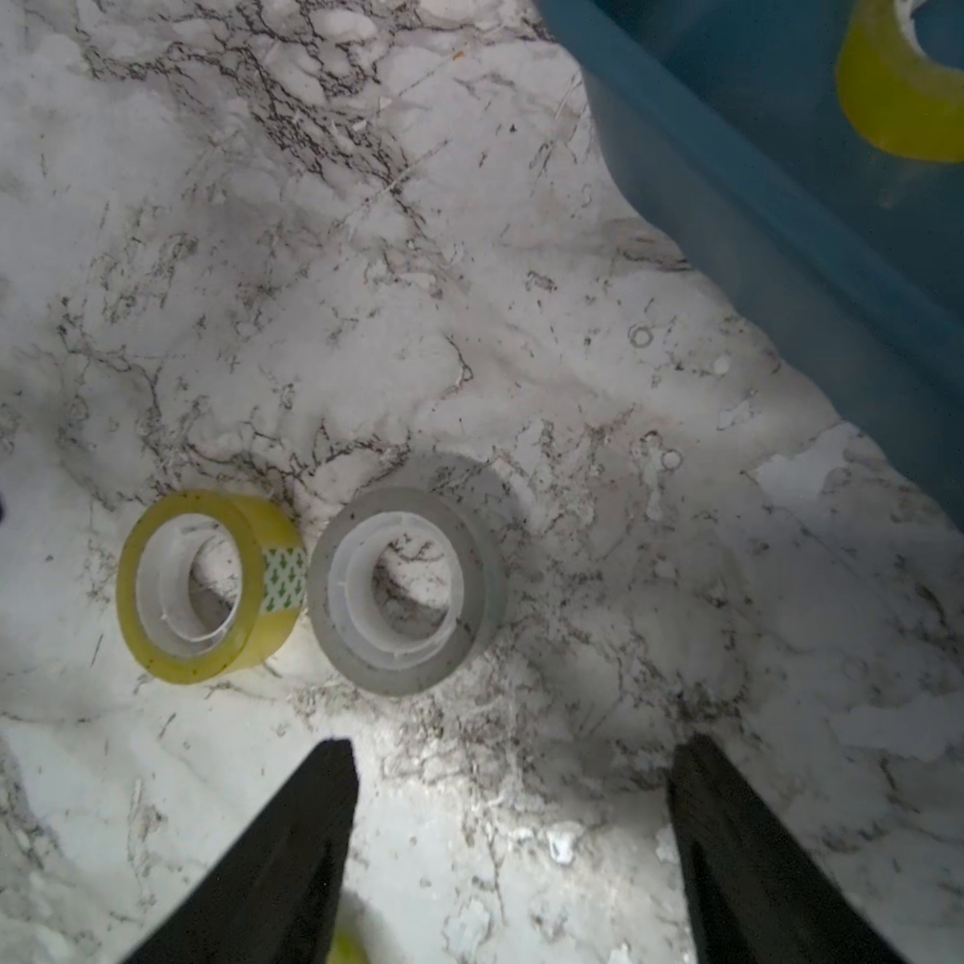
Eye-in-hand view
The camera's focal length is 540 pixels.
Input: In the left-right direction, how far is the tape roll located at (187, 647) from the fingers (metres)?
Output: left: 0.091
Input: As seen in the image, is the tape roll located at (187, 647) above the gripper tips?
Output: yes
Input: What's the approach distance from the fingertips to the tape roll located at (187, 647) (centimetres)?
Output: 4.9
